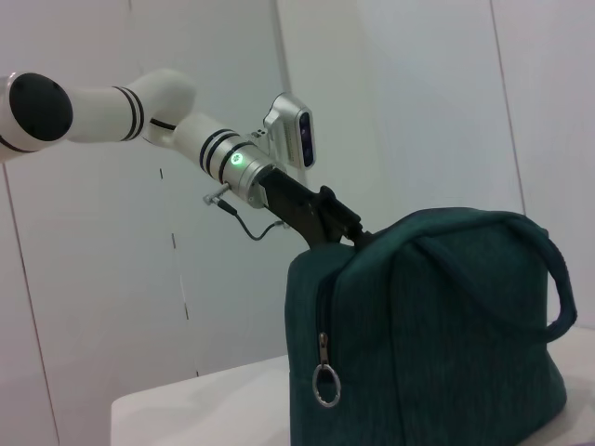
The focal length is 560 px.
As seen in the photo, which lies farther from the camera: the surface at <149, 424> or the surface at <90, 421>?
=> The surface at <90, 421>.
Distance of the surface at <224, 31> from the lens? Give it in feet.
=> Estimated at 5.1 feet.
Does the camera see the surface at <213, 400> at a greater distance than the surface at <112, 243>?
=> No
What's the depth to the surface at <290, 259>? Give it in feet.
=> Roughly 5.2 feet.
